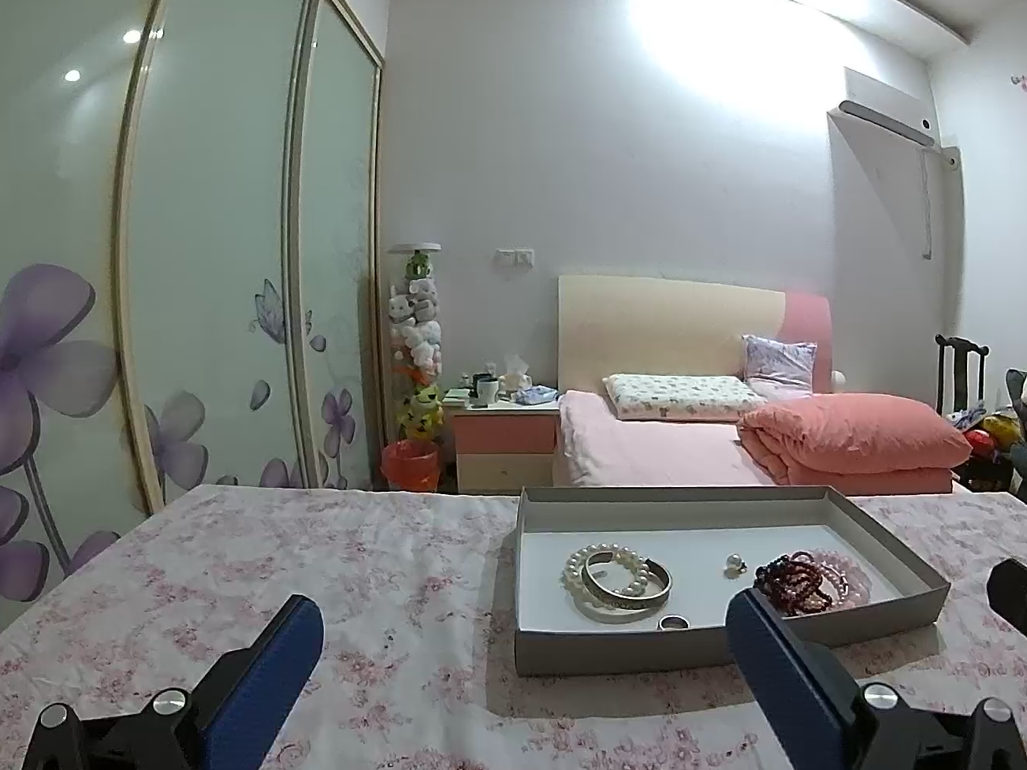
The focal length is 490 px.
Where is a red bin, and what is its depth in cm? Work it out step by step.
Pixel: (410, 466)
Edge pixels: (382, 464), (440, 467)
Size in the image = √((440 − 382)² + (467 − 464)²) = 58 px
True size ≈ 25.7 cm
Depth = focal length × true size / size in the image = 490 × 25.7 / 58 = 217.1 cm
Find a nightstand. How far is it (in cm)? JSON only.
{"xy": [503, 438], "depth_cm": 208.4}
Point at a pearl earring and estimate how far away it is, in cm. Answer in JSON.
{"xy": [735, 564], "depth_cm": 35.5}
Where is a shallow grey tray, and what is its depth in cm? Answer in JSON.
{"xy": [605, 647], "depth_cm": 24.9}
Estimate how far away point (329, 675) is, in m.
0.249
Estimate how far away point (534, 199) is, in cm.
208.9
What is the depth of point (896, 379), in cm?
229.9
